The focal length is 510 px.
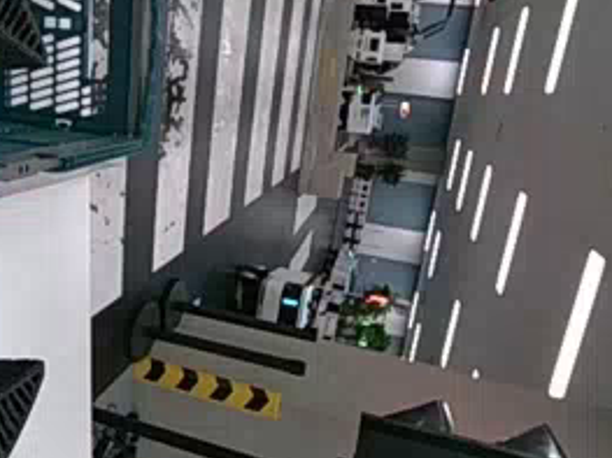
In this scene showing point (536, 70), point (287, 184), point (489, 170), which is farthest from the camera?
point (489, 170)

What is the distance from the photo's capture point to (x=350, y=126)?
919.0 centimetres

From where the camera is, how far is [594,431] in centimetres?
279.2

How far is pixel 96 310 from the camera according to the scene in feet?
6.983

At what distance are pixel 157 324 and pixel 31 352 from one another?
7.345 ft

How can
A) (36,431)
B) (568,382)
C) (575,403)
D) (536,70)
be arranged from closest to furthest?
(36,431)
(575,403)
(568,382)
(536,70)

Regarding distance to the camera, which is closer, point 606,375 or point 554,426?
point 554,426

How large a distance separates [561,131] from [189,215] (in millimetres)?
4090

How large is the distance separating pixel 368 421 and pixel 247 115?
2.685 metres

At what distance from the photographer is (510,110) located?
773.8 cm

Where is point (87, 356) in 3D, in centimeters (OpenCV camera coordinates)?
(-30.9, 18.2, 68.1)

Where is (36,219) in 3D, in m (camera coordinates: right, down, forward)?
(-0.298, -0.010, 0.522)

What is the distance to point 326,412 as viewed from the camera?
257.9cm

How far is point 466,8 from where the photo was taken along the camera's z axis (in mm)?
11918

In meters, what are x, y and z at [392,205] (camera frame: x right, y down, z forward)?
(2.051, -0.581, 12.838)

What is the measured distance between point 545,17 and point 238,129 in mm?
5054

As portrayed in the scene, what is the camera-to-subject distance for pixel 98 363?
2.234 metres

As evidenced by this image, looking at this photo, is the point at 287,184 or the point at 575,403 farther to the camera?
the point at 287,184

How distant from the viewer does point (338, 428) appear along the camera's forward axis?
250.8 centimetres

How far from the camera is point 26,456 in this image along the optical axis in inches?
22.85

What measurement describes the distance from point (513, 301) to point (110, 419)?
5.125 metres

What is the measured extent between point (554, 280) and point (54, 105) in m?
5.037

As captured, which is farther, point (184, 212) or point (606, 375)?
point (606, 375)
